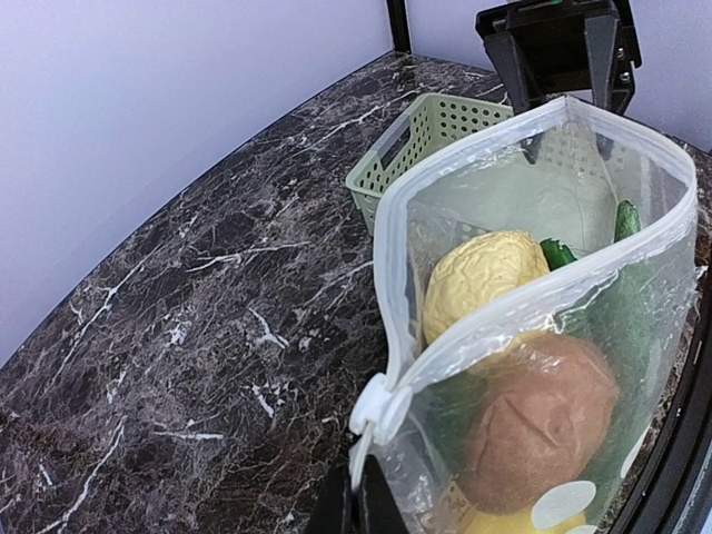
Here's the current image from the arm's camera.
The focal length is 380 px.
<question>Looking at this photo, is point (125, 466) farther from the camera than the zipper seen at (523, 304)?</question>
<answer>Yes</answer>
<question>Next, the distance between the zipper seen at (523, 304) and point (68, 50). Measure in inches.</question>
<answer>I get 23.6 inches.</answer>
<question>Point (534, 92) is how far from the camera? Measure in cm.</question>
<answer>20.4 centimetres from the camera.</answer>
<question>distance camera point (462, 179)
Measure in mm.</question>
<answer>The camera is 193 millimetres from point (462, 179).</answer>
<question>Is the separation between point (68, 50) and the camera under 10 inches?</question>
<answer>No</answer>
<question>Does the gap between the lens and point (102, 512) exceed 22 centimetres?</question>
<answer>Yes</answer>
